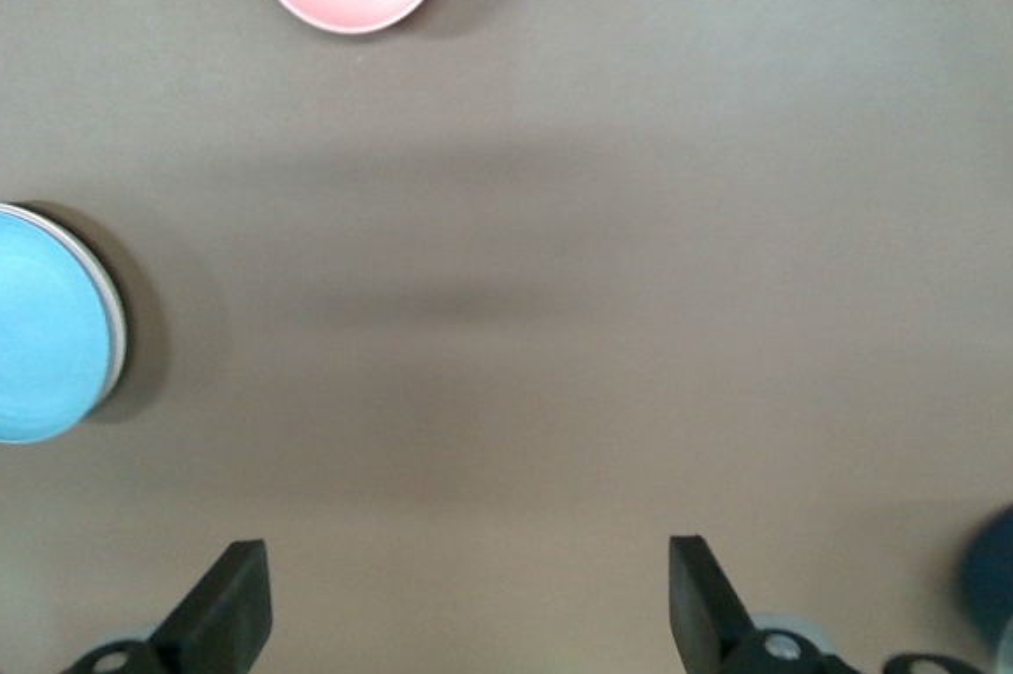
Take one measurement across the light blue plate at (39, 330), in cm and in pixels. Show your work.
True size ≈ 19.4 cm
Edge pixels: (37, 216), (37, 439)
Size in the image = 439 − 216 = 223 px
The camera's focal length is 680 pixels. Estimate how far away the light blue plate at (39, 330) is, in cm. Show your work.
Depth = focal length × true size ÷ size in the image = 680 × 19.4 ÷ 223 = 59.2 cm
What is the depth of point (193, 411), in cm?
62.0
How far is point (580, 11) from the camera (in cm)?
46.9
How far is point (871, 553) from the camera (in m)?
0.56
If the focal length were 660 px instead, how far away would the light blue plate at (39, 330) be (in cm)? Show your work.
Depth = focal length × true size ÷ size in the image = 660 × 19.4 ÷ 223 = 57.4 cm
